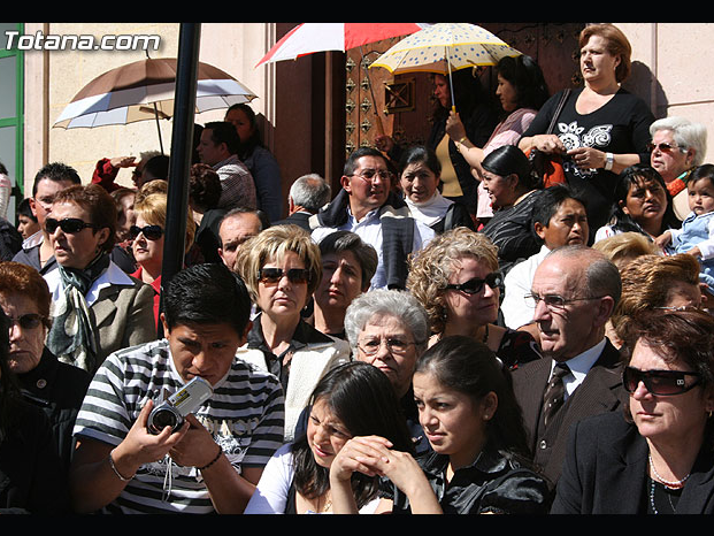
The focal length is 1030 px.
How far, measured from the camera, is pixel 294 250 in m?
4.97

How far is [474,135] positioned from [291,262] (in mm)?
3695

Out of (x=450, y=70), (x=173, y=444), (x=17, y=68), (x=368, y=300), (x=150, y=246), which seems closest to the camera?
(x=173, y=444)

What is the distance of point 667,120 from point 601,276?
8.49 feet

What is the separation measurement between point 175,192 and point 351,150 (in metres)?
5.93

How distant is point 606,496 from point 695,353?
0.52 m

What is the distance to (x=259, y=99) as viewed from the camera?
9622 mm

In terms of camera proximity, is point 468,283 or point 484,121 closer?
point 468,283

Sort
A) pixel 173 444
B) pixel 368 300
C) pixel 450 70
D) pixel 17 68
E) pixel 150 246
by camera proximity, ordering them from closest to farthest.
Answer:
pixel 173 444 → pixel 368 300 → pixel 150 246 → pixel 450 70 → pixel 17 68

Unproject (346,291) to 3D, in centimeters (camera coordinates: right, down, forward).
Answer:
(-5, 12, 536)

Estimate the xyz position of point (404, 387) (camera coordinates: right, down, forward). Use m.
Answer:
(0.20, 0.50, 4.33)

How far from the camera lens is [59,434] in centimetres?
372

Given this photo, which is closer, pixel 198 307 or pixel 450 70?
pixel 198 307

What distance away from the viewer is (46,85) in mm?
11645

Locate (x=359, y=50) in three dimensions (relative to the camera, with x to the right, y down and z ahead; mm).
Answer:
(22, -2044, 9659)

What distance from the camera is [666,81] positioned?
24.7 feet

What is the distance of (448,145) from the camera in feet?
26.3

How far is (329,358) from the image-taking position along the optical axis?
15.1ft

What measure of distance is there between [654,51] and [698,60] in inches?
12.9

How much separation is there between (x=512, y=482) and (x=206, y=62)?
748 cm

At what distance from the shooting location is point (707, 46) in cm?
742

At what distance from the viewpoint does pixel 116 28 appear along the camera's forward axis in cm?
1110

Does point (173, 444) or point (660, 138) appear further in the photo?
point (660, 138)
